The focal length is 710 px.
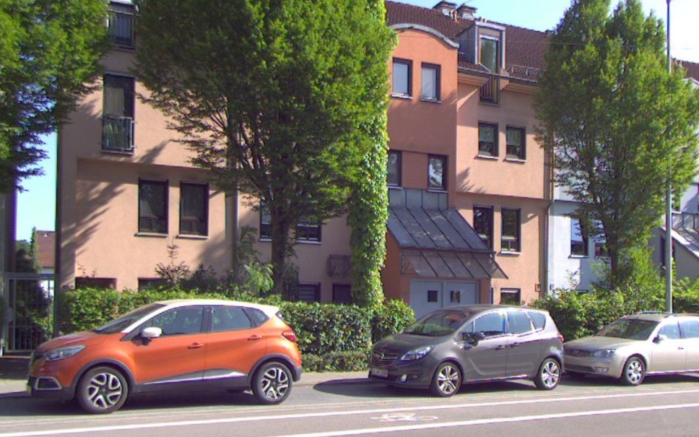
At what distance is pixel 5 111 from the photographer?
1292 cm

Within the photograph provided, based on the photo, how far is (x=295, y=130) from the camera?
1470 cm

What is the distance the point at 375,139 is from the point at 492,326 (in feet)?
17.4

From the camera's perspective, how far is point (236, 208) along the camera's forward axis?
20911 millimetres

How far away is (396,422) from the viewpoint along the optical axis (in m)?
8.73

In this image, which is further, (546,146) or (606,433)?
(546,146)

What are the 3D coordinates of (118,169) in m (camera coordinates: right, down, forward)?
(-6.36, -1.27, 19.68)

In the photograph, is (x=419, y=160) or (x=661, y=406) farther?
(x=419, y=160)

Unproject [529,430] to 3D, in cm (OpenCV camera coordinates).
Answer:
(205, 232, 790)

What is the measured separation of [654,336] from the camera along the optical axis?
15479 mm

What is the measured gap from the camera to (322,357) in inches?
612

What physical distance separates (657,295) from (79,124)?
16.8m

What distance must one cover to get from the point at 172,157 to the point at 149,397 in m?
10.3

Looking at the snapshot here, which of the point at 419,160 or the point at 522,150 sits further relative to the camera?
the point at 522,150

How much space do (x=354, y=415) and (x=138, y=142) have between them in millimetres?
12860

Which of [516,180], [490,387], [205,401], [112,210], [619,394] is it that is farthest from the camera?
[516,180]

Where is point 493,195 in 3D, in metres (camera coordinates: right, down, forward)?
(4.93, -0.74, 24.65)

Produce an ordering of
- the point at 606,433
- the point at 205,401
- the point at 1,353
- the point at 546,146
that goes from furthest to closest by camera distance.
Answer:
the point at 546,146 → the point at 1,353 → the point at 205,401 → the point at 606,433

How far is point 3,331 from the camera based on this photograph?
1840 cm

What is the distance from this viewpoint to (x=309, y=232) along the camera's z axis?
21933mm

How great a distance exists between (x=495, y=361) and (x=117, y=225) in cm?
1139

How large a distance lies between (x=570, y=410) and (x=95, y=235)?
45.6 ft

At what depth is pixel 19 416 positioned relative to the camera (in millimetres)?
8945
